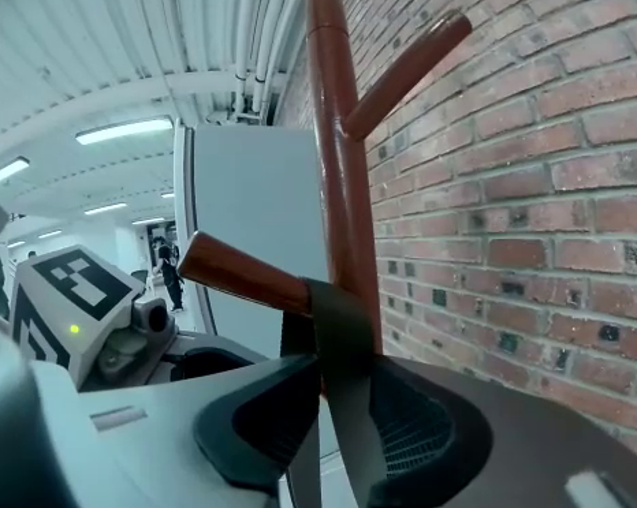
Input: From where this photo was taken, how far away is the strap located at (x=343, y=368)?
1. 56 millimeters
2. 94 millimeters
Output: 2
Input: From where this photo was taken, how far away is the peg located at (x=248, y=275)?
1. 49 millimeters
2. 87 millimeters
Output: 2
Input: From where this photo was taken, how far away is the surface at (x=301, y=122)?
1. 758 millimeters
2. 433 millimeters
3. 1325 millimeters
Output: 3
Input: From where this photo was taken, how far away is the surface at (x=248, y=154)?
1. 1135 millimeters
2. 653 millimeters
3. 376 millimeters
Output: 2
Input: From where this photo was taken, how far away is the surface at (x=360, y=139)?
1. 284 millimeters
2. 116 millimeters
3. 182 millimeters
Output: 2
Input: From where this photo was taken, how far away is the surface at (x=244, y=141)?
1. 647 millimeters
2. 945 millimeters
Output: 1
